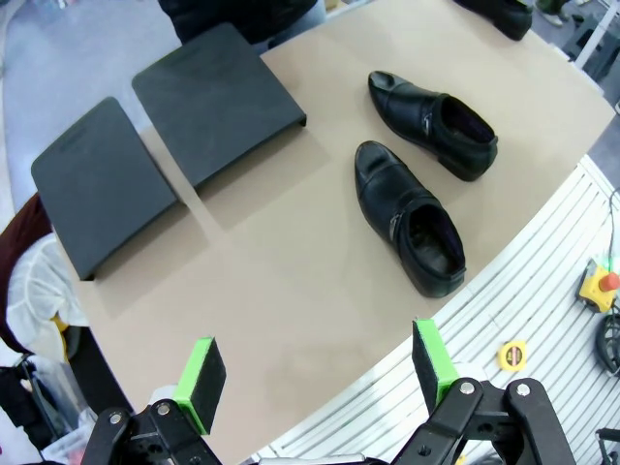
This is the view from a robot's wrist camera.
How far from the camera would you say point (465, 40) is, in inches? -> 25.9 inches.
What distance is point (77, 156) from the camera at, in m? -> 0.492 meters.
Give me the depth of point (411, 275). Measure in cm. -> 47.4 centimeters.
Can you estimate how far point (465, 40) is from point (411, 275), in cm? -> 57.4 centimeters.
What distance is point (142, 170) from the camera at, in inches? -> 19.8 inches.
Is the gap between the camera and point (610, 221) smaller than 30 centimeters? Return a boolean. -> False
